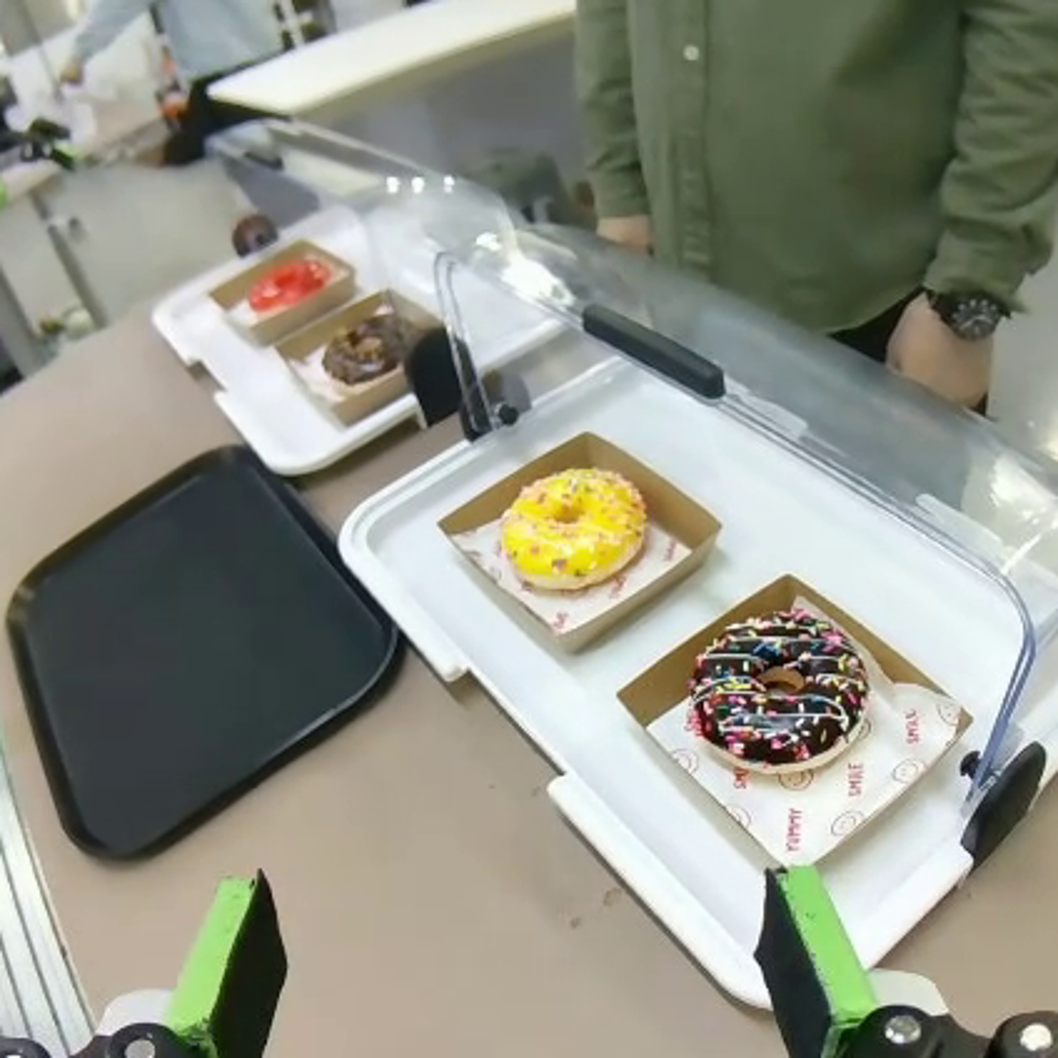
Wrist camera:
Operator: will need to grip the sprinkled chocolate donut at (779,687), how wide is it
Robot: 3.6 inches, roughly.
